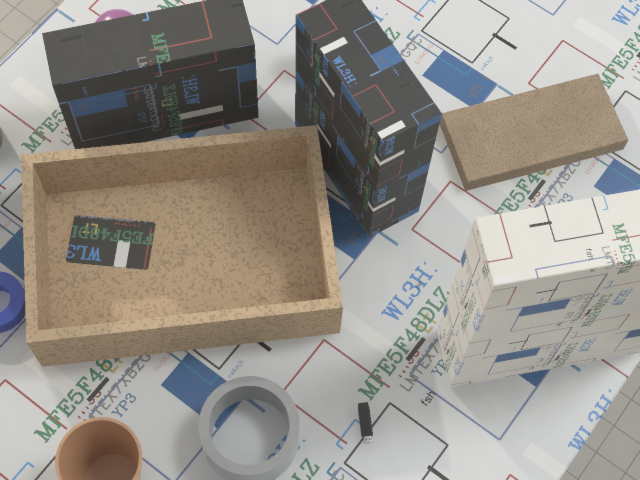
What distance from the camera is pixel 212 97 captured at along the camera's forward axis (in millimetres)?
1229

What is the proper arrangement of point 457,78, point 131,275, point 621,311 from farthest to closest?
point 457,78 > point 131,275 > point 621,311

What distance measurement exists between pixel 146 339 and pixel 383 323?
241 millimetres

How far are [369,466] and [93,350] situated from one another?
291 millimetres

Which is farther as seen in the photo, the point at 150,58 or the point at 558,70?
the point at 558,70

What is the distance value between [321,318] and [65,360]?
10.14 inches

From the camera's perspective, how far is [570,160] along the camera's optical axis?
127.1 centimetres

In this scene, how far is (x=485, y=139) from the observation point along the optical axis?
4.144 feet

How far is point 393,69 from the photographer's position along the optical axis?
107.6cm

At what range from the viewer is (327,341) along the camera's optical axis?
119.3 centimetres

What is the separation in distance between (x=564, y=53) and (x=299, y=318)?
0.457 metres

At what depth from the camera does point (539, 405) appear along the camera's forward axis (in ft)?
3.842

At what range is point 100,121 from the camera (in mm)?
1216

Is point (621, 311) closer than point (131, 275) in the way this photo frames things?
Yes

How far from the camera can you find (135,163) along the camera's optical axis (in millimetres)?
1209

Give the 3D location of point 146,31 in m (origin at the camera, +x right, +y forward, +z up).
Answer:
(-0.171, 1.160, 0.205)

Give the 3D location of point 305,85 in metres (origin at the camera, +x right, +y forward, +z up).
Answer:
(-0.015, 1.181, 0.155)

